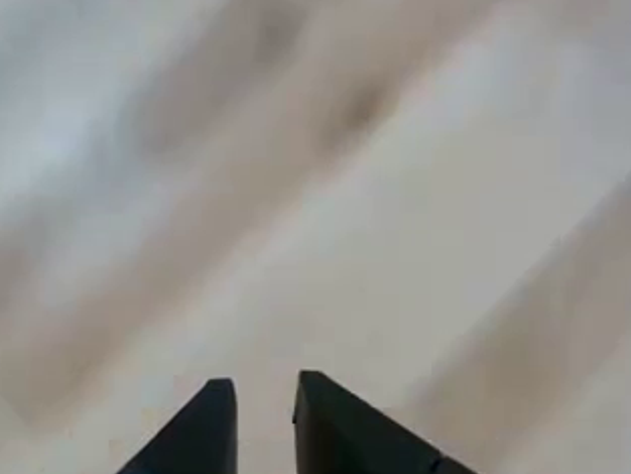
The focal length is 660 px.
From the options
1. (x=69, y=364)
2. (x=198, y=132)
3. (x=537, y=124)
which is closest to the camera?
(x=69, y=364)

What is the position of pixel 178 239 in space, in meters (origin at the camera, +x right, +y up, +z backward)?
(-0.055, -0.001, -0.256)

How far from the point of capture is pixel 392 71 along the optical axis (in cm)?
28.4

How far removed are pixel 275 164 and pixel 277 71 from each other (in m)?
0.039

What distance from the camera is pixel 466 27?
293 mm

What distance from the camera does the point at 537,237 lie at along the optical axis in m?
0.285

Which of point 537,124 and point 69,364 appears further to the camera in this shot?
point 537,124

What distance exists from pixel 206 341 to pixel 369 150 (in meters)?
0.102

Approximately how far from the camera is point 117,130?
0.258 metres

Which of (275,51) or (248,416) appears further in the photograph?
(275,51)

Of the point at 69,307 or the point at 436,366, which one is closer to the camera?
the point at 69,307

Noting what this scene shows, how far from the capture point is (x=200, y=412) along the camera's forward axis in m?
0.085

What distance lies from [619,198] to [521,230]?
0.045 m

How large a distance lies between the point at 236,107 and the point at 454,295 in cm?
11.6

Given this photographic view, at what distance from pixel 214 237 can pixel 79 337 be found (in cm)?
6.7

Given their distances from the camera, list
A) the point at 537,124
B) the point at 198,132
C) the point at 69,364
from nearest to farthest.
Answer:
the point at 69,364 < the point at 198,132 < the point at 537,124

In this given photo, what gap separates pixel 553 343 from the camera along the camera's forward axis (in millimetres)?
279

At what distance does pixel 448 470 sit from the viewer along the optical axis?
72mm

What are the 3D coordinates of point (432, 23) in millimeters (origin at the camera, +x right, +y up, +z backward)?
(47, 88, -291)

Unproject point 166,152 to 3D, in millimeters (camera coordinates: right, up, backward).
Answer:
(-61, 34, -260)

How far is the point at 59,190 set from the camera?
250mm

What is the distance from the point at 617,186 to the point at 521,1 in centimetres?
8.8

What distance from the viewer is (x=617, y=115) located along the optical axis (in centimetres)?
30.0
